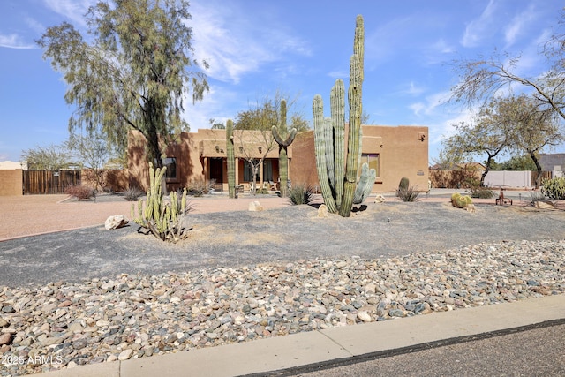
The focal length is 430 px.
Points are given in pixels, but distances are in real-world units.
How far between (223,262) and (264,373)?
4238 millimetres

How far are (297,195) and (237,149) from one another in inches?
630

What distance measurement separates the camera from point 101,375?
3.51m

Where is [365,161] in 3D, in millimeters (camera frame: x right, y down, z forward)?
(5699, -1870, 29266)

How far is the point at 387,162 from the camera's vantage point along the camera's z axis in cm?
3034

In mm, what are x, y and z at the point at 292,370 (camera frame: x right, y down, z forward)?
(85, 1522, 3586)

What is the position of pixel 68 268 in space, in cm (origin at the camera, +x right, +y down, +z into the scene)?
(-350, 131, 700)

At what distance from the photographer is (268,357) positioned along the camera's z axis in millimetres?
3848

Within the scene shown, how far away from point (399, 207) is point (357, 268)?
7.88 metres

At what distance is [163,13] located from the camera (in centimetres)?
2514

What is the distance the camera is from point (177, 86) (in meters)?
26.0

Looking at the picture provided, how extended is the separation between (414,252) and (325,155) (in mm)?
5215

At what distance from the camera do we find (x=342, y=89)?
42.1ft

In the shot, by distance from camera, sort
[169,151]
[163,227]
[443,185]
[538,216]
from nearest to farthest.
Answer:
1. [163,227]
2. [538,216]
3. [169,151]
4. [443,185]

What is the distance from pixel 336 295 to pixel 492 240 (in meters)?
6.47

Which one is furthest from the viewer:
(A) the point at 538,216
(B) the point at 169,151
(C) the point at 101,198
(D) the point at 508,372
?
(B) the point at 169,151

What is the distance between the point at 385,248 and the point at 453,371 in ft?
19.0

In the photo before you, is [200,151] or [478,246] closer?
[478,246]

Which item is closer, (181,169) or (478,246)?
(478,246)

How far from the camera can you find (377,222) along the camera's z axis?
40.8ft

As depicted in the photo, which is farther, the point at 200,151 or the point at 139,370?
the point at 200,151

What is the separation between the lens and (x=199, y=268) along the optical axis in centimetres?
722

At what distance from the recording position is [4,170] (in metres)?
32.0
